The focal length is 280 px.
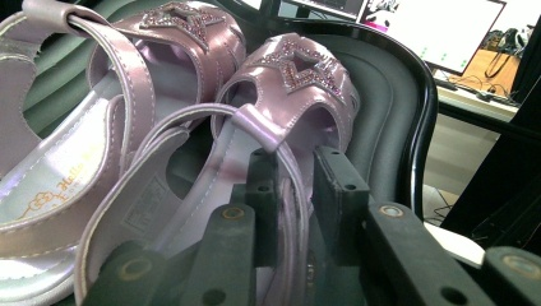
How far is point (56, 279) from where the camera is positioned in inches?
3.34

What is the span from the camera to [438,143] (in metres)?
1.144

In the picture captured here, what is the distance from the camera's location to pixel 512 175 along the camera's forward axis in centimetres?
93.5

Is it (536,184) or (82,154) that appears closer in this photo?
(82,154)

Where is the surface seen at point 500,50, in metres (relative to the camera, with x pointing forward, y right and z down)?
(2.455, 2.057, -0.913)

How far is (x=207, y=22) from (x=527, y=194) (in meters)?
1.180

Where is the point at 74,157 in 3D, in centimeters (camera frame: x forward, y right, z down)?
(12.3, -8.8, 0.2)

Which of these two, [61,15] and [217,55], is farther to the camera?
[217,55]

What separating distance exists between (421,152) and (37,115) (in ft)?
0.721

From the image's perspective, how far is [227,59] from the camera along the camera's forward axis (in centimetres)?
15.2

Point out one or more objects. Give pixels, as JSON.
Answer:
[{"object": "glossy lilac star-studded sandal", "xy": [281, 120]}]

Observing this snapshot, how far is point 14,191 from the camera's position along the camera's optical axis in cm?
11.1

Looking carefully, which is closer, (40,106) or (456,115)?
(40,106)

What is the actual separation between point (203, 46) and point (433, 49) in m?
1.475

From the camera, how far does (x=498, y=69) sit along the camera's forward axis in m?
2.460

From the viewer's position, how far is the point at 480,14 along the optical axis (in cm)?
117.6

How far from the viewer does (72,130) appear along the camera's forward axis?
5.21 inches

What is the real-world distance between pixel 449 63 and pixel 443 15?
0.213 metres
